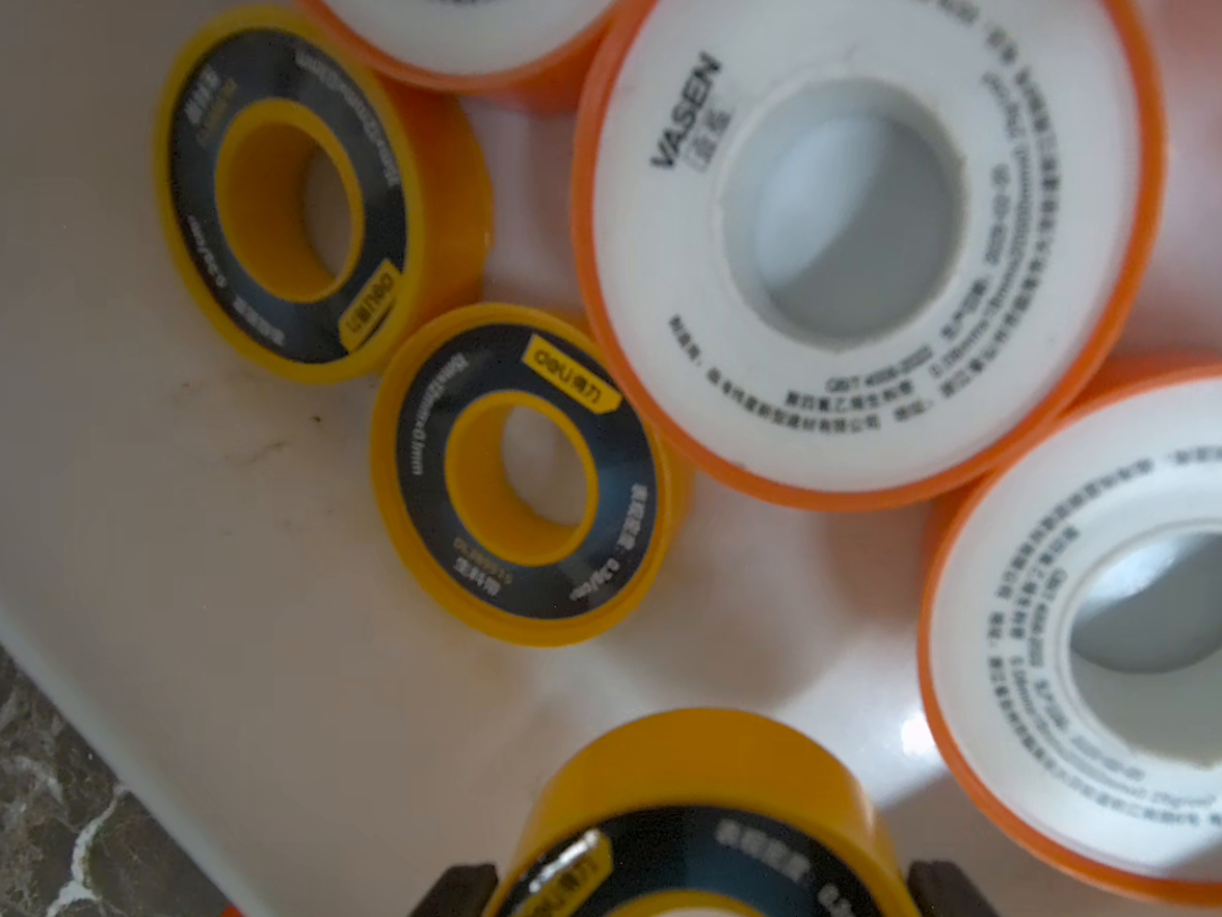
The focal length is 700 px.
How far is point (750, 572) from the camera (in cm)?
13.1
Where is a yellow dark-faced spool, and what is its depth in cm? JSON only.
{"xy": [701, 810], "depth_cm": 7.5}
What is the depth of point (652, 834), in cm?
7.5
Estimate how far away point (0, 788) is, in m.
0.22
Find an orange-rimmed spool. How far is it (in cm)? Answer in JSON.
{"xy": [799, 74], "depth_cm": 8.6}
